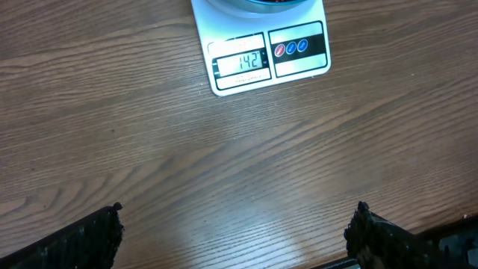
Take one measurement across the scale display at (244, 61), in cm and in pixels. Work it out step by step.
True span: about 5.3 cm
Edges: (218, 68), (261, 58)
Span in the image = sqrt((261 - 218)^2 + (68 - 58)^2) = 44 px
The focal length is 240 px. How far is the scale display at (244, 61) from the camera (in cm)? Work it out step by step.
Depth = focal length * true span / span in the image = 240 * 5.3 / 44 = 28.9 cm
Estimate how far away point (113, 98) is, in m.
0.30
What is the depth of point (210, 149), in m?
0.31
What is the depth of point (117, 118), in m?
0.30
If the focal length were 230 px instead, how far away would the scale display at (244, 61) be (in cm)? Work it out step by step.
Depth = focal length * true span / span in the image = 230 * 5.3 / 44 = 27.7 cm
